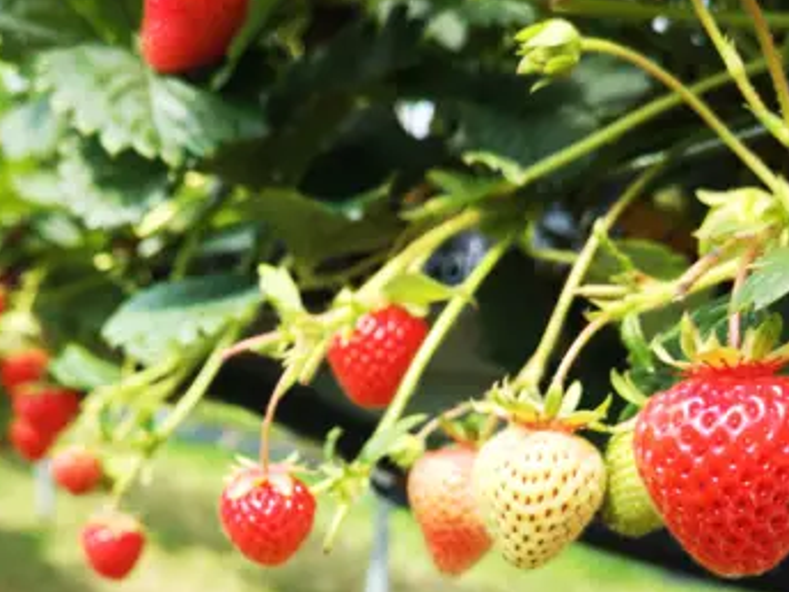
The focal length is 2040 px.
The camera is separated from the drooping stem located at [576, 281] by 45.5 centimeters.
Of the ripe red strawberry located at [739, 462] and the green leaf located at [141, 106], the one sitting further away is the green leaf.
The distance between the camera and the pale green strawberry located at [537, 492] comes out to 43.2 centimeters.
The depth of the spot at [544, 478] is 43.2 centimeters.
